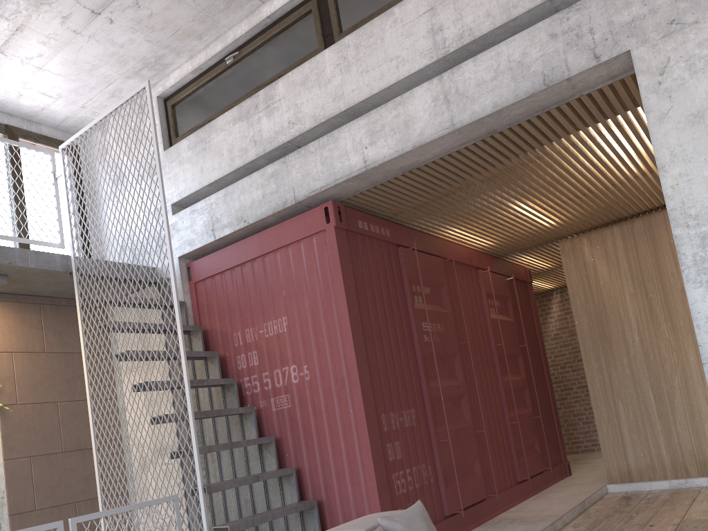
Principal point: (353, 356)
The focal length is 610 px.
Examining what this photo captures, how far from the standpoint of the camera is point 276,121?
17.5 feet

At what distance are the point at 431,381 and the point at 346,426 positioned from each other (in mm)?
1274

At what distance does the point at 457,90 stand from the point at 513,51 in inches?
17.4

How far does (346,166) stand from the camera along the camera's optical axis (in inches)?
192

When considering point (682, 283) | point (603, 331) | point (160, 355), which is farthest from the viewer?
point (603, 331)

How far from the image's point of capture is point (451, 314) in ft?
21.5

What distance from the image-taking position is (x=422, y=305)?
608 cm

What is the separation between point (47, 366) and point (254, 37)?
3.74m

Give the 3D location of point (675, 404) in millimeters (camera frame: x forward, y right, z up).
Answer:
(6997, 3715, -546)

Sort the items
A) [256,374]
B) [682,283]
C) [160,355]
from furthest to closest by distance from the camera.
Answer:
[682,283] → [256,374] → [160,355]

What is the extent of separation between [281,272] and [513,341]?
3.71 meters

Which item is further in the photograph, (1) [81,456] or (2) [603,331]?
(2) [603,331]

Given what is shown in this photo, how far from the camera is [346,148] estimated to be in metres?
4.89

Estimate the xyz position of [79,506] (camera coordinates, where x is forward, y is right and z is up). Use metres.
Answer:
(6.00, -2.72, -1.48)

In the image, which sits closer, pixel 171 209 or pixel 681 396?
pixel 171 209

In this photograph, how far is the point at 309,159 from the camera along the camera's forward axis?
5117 mm

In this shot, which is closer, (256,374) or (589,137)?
(589,137)

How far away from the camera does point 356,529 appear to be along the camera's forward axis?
116 inches

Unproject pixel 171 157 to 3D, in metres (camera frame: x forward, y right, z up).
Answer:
(6.18, -1.86, 2.03)

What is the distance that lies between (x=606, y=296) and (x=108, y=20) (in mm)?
6080

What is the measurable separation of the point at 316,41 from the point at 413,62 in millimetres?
1136

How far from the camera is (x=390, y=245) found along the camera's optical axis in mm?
5867

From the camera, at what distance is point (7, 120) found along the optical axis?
21.0 ft
